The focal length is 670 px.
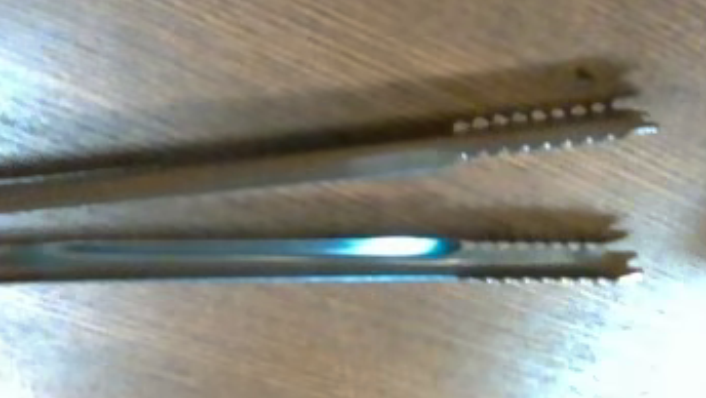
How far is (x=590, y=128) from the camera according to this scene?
6.39 inches

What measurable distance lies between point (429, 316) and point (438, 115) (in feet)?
0.208

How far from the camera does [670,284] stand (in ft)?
0.592

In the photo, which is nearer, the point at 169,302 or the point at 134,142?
the point at 134,142

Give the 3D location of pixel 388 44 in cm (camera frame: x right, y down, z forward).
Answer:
(0.9, -3.7, 16.1)

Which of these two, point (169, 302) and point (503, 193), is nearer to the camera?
point (503, 193)

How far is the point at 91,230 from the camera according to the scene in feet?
0.650

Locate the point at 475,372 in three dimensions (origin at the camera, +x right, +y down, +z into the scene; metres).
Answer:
(0.039, 0.054, 0.205)

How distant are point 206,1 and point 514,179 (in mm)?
87

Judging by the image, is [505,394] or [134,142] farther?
[505,394]

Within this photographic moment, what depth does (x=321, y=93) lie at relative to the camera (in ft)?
0.556

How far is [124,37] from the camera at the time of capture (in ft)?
0.559

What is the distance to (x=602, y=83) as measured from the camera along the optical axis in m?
0.157

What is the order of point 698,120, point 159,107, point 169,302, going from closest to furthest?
point 698,120 < point 159,107 < point 169,302

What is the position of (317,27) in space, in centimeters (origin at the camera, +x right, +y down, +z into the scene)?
(-0.8, -4.1, 16.2)

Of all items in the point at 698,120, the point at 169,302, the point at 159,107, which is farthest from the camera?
the point at 169,302

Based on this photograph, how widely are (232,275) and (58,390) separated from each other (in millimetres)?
86

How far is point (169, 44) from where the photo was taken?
16.9 cm

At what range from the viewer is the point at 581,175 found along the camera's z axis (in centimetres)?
16.9

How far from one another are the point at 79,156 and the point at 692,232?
0.167 meters

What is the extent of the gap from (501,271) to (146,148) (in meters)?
0.101

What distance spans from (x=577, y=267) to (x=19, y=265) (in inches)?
6.25

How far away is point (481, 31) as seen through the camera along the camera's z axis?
0.512 feet
